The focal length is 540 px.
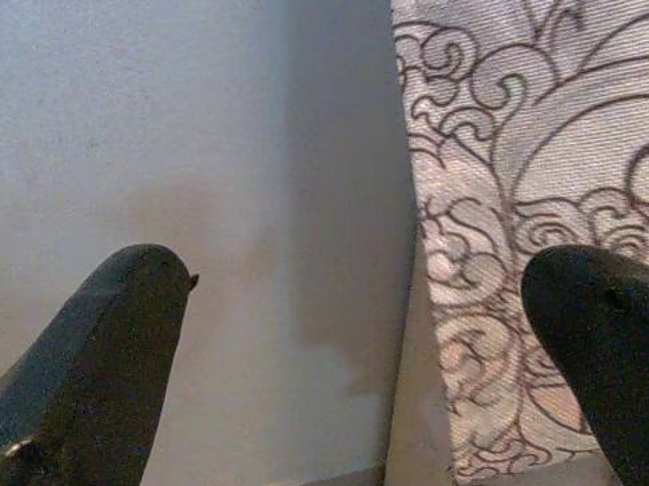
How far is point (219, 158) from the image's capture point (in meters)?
0.389

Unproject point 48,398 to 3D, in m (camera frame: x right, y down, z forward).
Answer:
(-0.031, 0.017, 0.061)

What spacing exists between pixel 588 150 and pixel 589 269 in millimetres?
119

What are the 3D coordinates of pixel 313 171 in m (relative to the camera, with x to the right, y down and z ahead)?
(-0.009, -0.055, 0.414)

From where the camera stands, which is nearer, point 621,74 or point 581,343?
point 581,343

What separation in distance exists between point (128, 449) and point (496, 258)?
16.1 cm

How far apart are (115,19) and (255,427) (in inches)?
18.58

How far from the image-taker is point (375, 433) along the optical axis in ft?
2.344

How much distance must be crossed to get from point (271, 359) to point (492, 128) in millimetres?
407

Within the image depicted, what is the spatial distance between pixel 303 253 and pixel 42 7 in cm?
26.2

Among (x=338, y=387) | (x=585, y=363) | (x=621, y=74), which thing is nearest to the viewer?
(x=585, y=363)

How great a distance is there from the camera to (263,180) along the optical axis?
410 millimetres

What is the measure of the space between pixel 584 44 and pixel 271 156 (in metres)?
0.252

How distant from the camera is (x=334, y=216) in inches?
17.68

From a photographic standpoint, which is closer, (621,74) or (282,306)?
(621,74)

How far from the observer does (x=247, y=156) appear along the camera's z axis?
39.3cm

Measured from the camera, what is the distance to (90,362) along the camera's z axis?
0.067m

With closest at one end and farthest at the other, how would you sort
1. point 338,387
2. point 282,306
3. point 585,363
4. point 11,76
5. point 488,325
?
point 585,363
point 488,325
point 11,76
point 282,306
point 338,387

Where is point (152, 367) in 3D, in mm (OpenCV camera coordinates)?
(-27, 20, 87)

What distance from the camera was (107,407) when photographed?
0.229 ft

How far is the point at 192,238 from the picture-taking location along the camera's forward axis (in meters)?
0.431

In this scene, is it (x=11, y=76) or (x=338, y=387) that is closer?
(x=11, y=76)

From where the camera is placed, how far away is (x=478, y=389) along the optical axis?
0.220 metres
